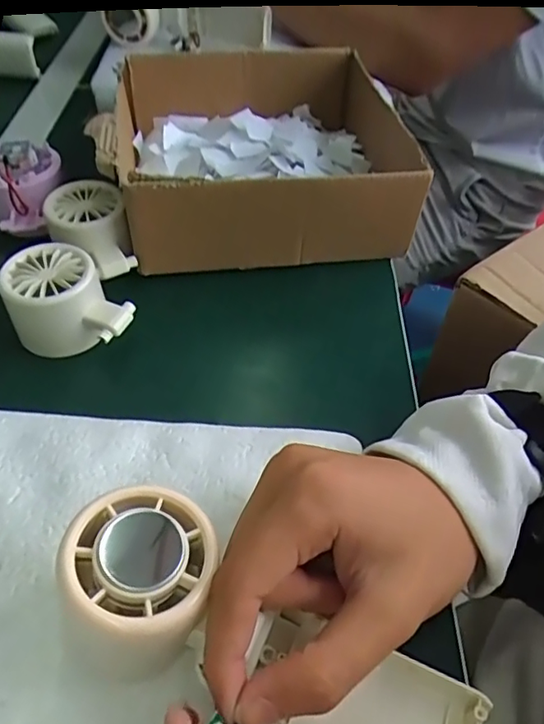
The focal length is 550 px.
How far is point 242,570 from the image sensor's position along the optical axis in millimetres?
186

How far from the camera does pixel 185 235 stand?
0.36m

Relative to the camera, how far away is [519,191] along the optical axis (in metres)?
0.75

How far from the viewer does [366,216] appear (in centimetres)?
37.6

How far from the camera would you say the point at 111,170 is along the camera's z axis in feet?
1.13

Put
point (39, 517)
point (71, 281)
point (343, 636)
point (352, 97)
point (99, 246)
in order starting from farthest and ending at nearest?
point (352, 97)
point (99, 246)
point (71, 281)
point (39, 517)
point (343, 636)

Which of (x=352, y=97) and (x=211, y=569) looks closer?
(x=211, y=569)

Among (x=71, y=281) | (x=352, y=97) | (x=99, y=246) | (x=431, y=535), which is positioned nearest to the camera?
(x=431, y=535)

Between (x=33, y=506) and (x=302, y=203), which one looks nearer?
(x=33, y=506)

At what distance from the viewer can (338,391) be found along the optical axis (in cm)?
35.7

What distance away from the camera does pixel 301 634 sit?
21.7 cm

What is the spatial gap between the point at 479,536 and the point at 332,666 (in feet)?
0.27

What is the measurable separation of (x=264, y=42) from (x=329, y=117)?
12.2 centimetres

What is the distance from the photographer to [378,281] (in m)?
0.41

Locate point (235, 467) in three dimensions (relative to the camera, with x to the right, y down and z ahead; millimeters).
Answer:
(-19, 54, 282)

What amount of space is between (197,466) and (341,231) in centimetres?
19.4

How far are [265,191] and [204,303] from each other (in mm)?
90

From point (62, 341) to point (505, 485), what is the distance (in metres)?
0.25

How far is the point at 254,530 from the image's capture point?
0.635 ft

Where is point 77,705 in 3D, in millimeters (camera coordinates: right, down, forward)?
(-74, 130, 209)

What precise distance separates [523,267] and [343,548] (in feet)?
1.04

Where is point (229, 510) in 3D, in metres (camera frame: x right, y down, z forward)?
(-0.020, 0.072, 0.266)

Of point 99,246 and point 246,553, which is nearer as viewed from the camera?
point 246,553
